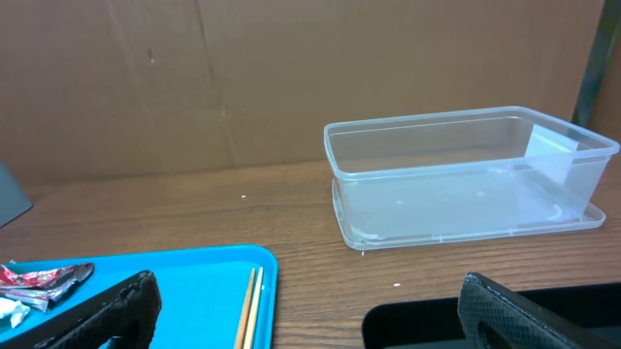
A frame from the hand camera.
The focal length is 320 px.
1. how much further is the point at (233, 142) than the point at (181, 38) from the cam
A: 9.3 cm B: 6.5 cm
A: 9.3 cm
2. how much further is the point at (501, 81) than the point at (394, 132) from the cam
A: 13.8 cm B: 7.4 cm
B: 7.4 cm
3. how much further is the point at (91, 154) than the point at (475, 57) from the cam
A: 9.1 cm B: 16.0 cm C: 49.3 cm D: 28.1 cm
A: 9.1 cm
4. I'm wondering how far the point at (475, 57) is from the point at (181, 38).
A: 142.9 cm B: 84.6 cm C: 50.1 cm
C: 50.1 cm
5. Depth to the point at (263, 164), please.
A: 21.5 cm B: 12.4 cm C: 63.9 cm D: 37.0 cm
C: 63.9 cm
